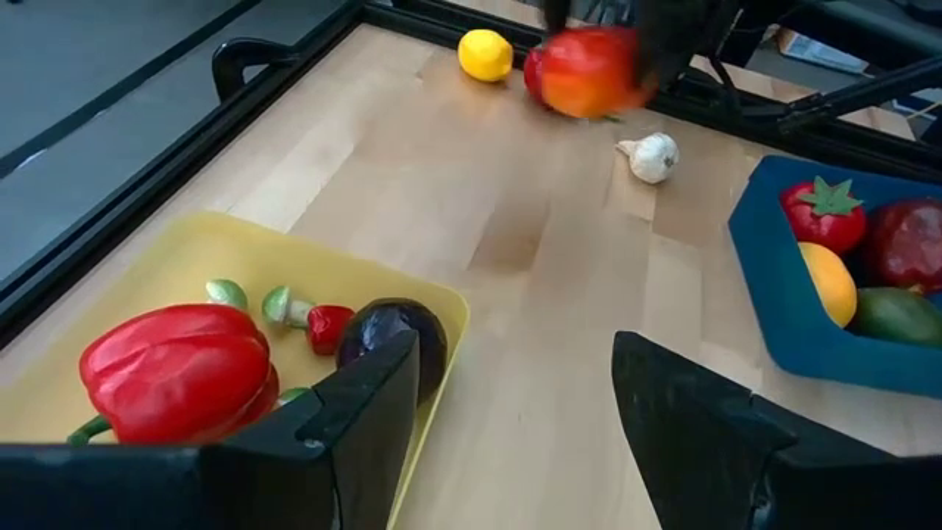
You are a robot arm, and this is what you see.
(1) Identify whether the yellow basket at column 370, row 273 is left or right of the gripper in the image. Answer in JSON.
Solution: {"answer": "left"}
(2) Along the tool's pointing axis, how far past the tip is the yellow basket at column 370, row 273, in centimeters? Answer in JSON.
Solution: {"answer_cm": 22}
